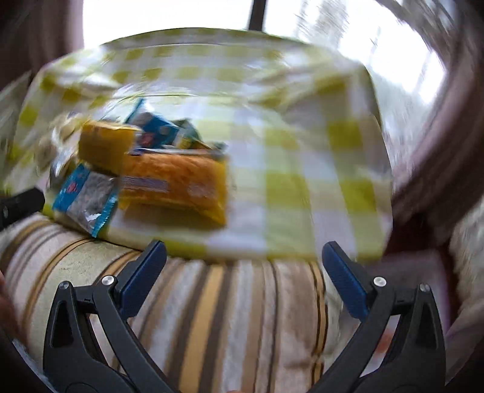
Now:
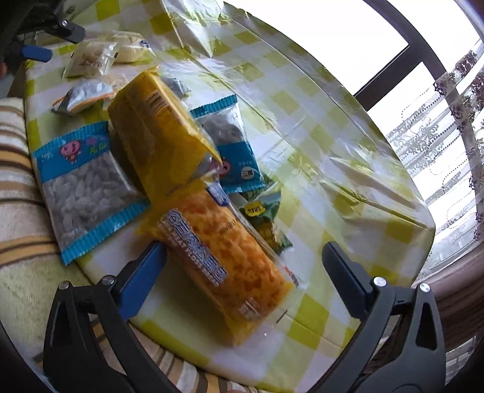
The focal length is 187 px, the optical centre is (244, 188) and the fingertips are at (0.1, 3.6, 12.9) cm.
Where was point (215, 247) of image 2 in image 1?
[152, 174]
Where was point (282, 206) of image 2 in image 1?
[212, 131]
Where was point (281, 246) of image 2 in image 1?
[214, 149]
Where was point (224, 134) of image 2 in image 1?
[142, 121]
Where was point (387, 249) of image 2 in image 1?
[331, 108]
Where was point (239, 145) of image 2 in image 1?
[153, 119]
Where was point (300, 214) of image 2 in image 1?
[235, 129]
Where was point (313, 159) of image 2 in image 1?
[231, 92]
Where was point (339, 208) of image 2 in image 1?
[273, 108]
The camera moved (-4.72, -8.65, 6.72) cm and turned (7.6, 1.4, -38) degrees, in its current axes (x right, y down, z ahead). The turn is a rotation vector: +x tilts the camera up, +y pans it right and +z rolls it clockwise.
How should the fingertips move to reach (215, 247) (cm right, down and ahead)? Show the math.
Match in image 1: (152, 174)
Lens distortion: too large to triangulate
Depth ≈ 10.5 cm
Right of the camera = (x − centre x) × depth ÷ focal length = (215 − 244) × 10.5 ÷ 187 = -1.6 cm
Down from the camera = (y − centre y) × depth ÷ focal length = (247 − 188) × 10.5 ÷ 187 = 3.3 cm
Offset = (right, down, depth) − fingertips = (-1.6, 3.3, 10.5) − (0.1, 3.6, 12.9) = (-1.7, -0.3, -2.4) cm
Between the fingers? yes
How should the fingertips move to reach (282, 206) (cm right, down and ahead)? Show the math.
Match in image 1: (212, 131)
Lens distortion: small
Without the rotation = (212, 131) rotated by (-7.6, -1.4, 38) degrees = (242, 147)
Parallax in y = 147 − 206 = -59 px
Pixels from centre = 147 − 188 = -41 px
Depth = (focal length × move down − pixels from centre × move ahead) ÷ parallax = (187 × (-8.65) − (-41) × 6.72) ÷ (-59) = (-1617.55 − (-275.52)) ÷ (-59) = -1342.03 ÷ (-59) = 22.7 cm
Right of the camera = (x − centre x) × depth ÷ focal length = (282 − 244) × 22.7 ÷ 187 = 4.6 cm
Down from the camera = (y − centre y) × depth ÷ focal length = (206 − 188) × 22.7 ÷ 187 = 2.2 cm
Offset = (right, down, depth) − fingertips = (4.6, 2.2, 22.7) − (0.1, 3.6, 12.9) = (4.5, -1.4, 9.8) cm
Between the fingers? no
